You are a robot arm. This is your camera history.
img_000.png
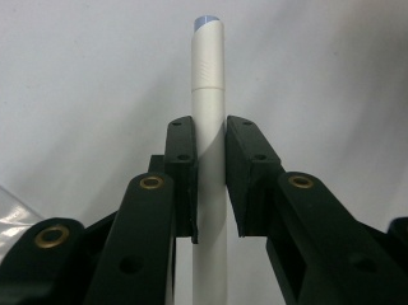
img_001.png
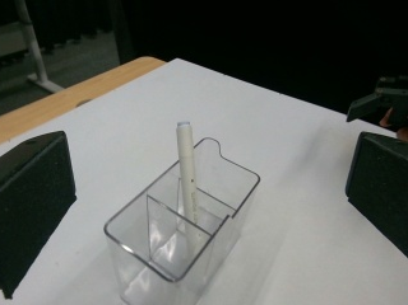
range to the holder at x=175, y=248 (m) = 0.275
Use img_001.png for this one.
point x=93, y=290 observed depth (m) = 0.243
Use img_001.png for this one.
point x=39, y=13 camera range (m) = 2.055
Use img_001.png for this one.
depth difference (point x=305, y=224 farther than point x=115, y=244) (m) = 0.147
